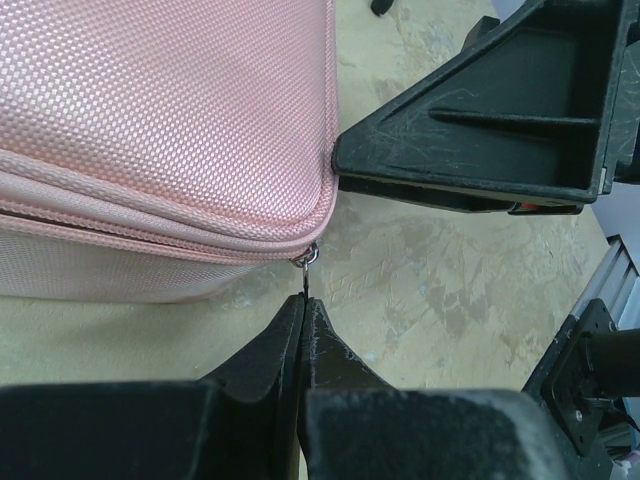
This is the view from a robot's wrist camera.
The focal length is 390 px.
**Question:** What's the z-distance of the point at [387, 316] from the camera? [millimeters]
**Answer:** 262

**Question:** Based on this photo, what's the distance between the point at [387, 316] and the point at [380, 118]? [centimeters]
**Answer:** 16.3

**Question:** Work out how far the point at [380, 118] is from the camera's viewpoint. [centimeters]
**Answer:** 12.8

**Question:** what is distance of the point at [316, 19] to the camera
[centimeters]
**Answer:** 15.2

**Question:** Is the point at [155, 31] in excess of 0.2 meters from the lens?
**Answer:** no

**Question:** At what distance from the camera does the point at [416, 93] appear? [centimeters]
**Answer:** 12.7

